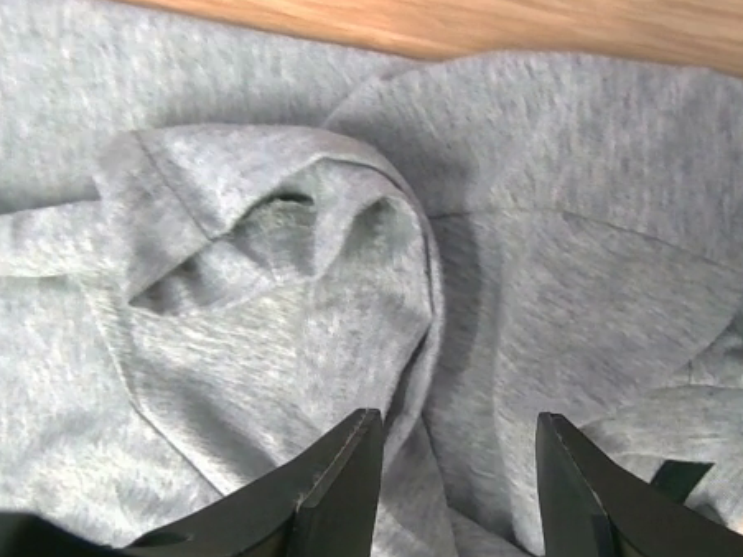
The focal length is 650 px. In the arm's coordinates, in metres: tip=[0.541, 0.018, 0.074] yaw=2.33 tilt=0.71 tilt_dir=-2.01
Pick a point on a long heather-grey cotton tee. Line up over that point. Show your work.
Long heather-grey cotton tee: pixel (462, 248)
Where the gripper would land: (500, 379)
Gap right in the image ≈ -0.013 m
Gap up in the image ≈ 0.037 m
Image right, in the arm's axes = (cos(yaw), sin(yaw)) = (cos(2.33), sin(2.33)) = (-0.688, 0.725)
Image up, in the arm's axes = (-sin(yaw), cos(yaw)) = (-0.725, -0.688)
Move = gap right · image right + gap up · image up = -0.013 · (-0.688, 0.725) + 0.037 · (-0.725, -0.688) = (-0.018, -0.035) m
New position = tip + move = (0.541, 0.018) + (-0.018, -0.035) = (0.523, -0.017) m
Length of the move = √((-0.018)² + (-0.035)²) = 0.039 m
Already lined up (within 0.02 m)? 0.039 ≥ 0.02, so no
